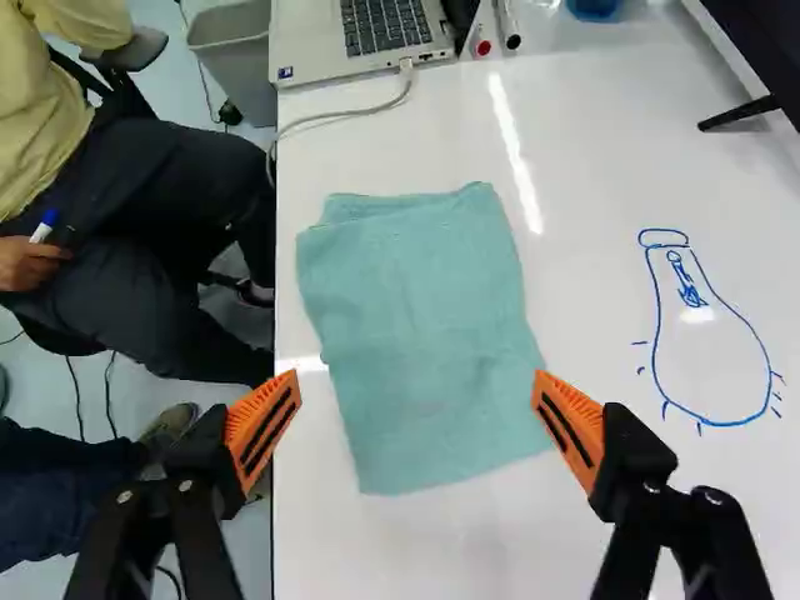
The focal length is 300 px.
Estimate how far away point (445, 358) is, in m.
0.23
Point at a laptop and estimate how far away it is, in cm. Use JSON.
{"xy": [364, 34], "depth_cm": 36.1}
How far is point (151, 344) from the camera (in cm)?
50.2
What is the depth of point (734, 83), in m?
0.32
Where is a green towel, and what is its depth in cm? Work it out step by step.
Pixel: (418, 314)
Edges: (391, 196), (457, 482)
Size in the image = sqrt((457 - 391)**2 + (482 - 196)**2) = 294 px
True size ~ 24.3 cm
Depth = focal length * true size / size in the image = 300 * 24.3 / 294 = 24.8 cm
